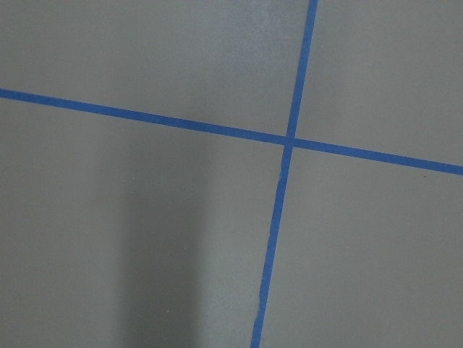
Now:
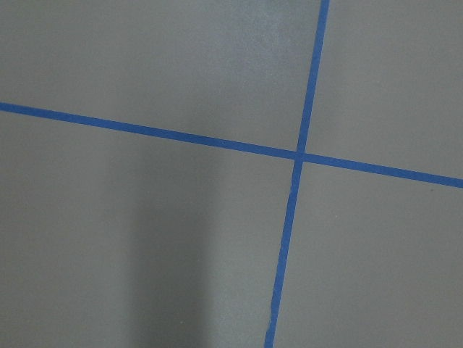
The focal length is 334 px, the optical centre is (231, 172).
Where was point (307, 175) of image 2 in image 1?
[297, 160]
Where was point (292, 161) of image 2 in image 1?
[282, 146]
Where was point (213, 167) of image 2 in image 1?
[200, 153]
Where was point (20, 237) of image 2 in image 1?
[2, 225]
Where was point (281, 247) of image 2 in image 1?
[270, 235]
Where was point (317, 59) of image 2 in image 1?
[308, 40]
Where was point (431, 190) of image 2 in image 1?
[424, 176]
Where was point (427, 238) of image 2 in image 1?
[420, 226]
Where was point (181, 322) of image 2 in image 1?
[168, 311]
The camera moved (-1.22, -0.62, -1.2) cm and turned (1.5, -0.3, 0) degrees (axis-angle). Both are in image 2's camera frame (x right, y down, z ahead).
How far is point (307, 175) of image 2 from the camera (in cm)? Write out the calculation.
In image 1: (297, 160)
Lens distortion: small
Without the rotation = (297, 160) rotated by (-1.5, 0.3, 0) degrees = (299, 169)
Parallax in x = 299 - 307 = -8 px, too small to triangulate
Estimated depth ~ 40.2 cm
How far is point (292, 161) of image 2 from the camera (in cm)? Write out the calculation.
In image 1: (282, 146)
Lens distortion: small
Without the rotation = (282, 146) rotated by (-1.5, 0.3, 0) degrees = (284, 155)
Parallax in x = 284 - 292 = -8 px, too small to triangulate
Estimated depth ~ 40.2 cm
